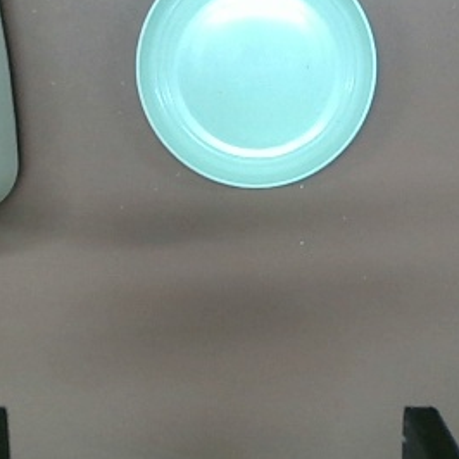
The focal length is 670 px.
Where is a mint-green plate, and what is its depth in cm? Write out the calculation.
Location: (254, 44)
Endpoints: (137, 67), (375, 67)
Size in the image = 375 - 137 = 238 px
Physical size ≈ 19.9 cm
Depth = focal length · physical size / size in the image = 670 · 19.9 / 238 = 56.0 cm
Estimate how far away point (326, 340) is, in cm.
62.3
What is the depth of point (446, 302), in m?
0.614
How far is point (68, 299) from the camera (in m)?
0.620
